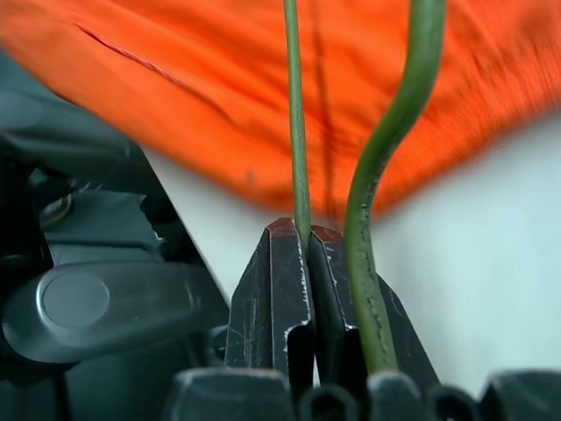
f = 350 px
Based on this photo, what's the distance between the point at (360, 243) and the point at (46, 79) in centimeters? 21.3
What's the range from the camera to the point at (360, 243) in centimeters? 6.1
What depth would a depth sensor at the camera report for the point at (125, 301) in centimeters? 33.9
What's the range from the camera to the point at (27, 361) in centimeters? 29.1
